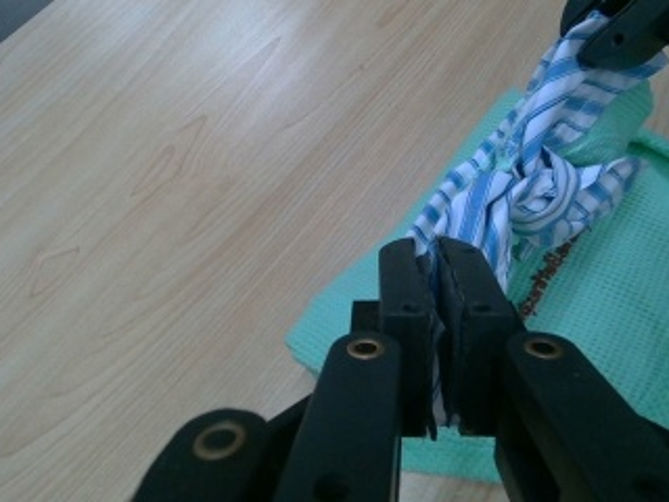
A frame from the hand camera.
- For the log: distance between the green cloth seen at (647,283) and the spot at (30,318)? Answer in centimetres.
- 28.3 centimeters
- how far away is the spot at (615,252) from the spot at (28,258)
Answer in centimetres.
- 28.8 centimeters
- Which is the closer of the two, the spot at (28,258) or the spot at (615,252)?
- the spot at (615,252)
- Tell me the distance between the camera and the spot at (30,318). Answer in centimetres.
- 23.6 centimeters
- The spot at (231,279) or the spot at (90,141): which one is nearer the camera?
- the spot at (231,279)
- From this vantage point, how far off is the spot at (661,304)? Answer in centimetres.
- 17.0 centimeters
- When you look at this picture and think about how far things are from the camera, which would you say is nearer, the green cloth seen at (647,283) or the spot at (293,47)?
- the green cloth seen at (647,283)
